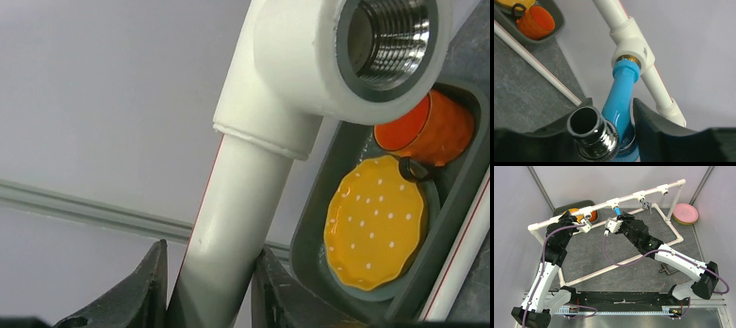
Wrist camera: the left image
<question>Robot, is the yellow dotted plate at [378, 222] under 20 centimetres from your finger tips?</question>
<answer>No.</answer>
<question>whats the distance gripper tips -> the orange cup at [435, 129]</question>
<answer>39.1 centimetres.</answer>
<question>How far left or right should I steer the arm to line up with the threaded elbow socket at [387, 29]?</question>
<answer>Right 4.6 centimetres.</answer>
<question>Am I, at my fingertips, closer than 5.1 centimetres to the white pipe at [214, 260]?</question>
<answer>Yes.</answer>
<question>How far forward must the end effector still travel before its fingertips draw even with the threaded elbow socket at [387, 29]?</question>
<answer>1.6 centimetres.</answer>
